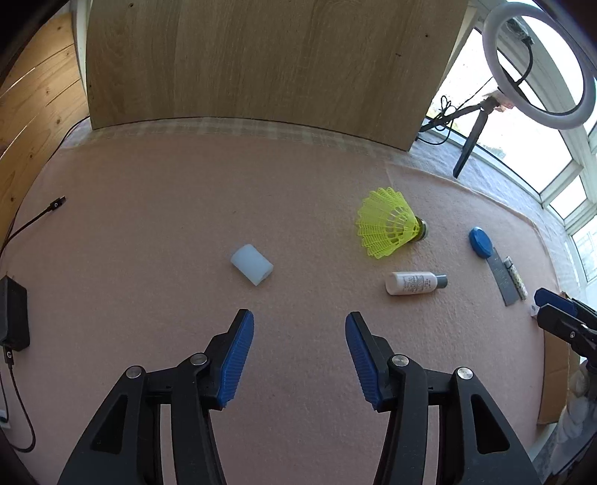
1. which one is shorter in length in real life, the white cap at column 252, row 264 or the yellow shuttlecock?
white cap
2. Is the small white bottle to the right of the white cap at column 252, row 264 or to the left of it, in the image?
right
3. Keeping the white cap at column 252, row 264 where it is, which way must the yellow shuttlecock be moved to reach it, right or left?
left
